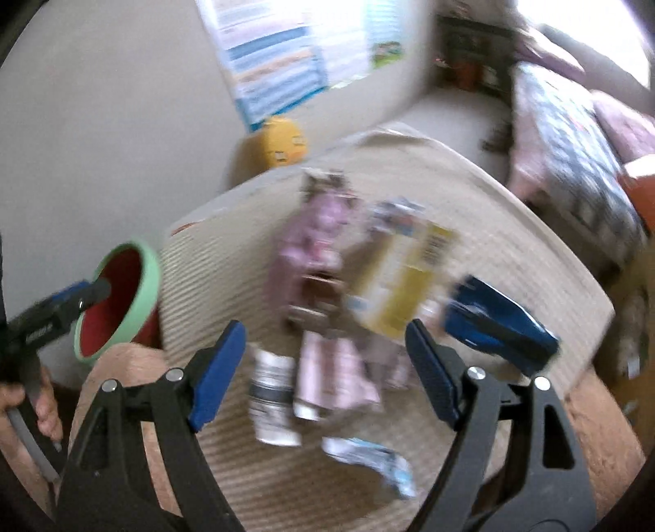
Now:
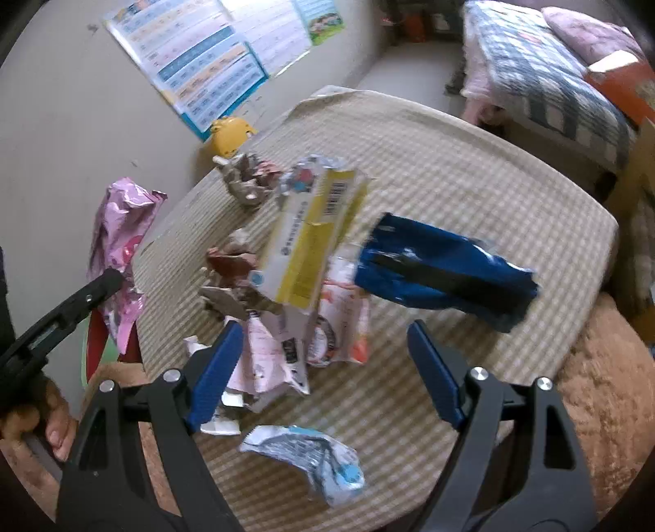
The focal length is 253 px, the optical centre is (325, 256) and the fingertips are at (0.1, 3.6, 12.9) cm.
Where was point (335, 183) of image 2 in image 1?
[434, 236]
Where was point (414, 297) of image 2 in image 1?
[480, 343]
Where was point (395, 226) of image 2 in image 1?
[476, 286]
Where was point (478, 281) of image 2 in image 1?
[525, 338]
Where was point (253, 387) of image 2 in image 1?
[332, 402]
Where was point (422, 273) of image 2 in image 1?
[490, 326]
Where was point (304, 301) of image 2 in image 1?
[396, 332]
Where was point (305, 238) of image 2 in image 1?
[402, 278]
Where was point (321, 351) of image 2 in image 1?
[400, 377]
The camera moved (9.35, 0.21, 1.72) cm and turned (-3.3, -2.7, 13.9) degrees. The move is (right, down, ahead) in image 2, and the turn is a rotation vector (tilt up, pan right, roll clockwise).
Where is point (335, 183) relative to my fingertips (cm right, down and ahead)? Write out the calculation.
Same point in image 1: (434, 236)
Lens distortion: too large to triangulate
Depth by eye: about 19.2 cm
Right of the camera: about 0.7 cm
Down from the camera: about -5.8 cm
From the fingertips = (right, down, depth) - fingertips = (0.7, -5.8, 19.2) - (0.1, 3.6, 12.9) = (0.6, -9.4, 6.3) cm
Between the fingers? no
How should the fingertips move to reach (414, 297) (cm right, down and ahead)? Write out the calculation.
Same point in image 1: (480, 343)
Lens distortion: too large to triangulate
Depth by eye: about 15.1 cm
Right of the camera: about 5.6 cm
Down from the camera: about 2.6 cm
From the fingertips = (right, down, depth) - fingertips = (5.6, 2.6, 15.1) - (0.1, 3.6, 12.9) = (5.5, -1.0, 2.2) cm
Between the fingers? no
